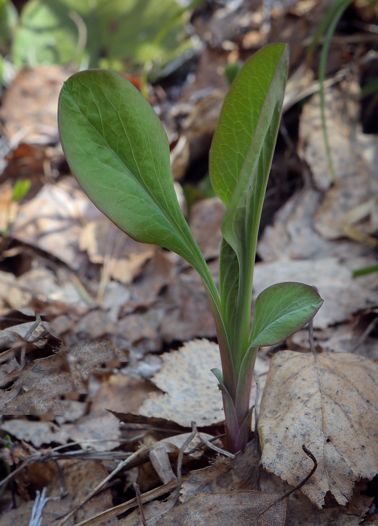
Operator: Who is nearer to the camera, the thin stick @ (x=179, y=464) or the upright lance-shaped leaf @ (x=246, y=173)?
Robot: the upright lance-shaped leaf
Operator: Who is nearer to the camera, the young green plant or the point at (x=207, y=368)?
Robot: the young green plant
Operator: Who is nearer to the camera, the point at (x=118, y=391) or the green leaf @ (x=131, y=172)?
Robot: the green leaf @ (x=131, y=172)
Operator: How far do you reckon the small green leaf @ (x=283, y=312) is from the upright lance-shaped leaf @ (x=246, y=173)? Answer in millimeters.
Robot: about 48 mm
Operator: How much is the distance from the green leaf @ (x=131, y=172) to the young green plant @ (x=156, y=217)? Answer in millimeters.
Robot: about 17 mm
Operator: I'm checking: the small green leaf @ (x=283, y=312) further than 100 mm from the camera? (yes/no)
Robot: yes
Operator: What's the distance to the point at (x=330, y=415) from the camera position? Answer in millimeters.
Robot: about 186 mm
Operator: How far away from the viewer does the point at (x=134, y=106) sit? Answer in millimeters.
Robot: about 163 mm
